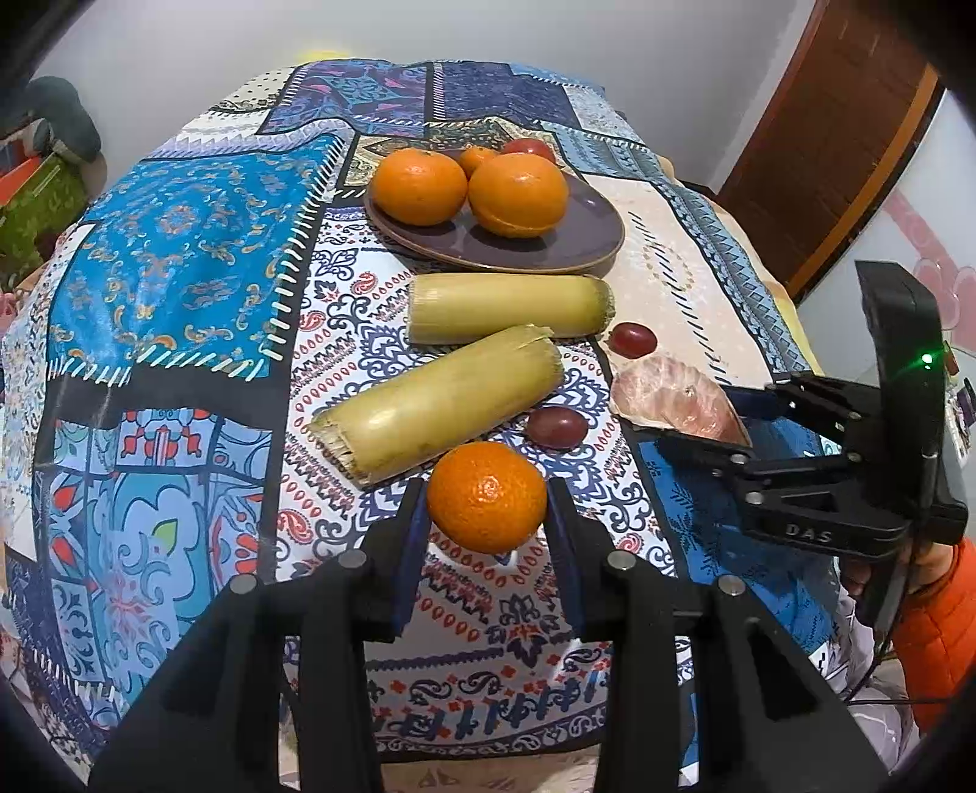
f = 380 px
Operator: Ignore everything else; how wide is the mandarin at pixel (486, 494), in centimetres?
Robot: 3 cm
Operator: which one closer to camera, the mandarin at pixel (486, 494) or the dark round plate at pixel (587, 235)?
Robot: The mandarin
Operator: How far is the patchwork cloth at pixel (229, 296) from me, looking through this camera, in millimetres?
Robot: 184 mm
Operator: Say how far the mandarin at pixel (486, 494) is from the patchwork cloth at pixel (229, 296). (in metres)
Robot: 0.20 m
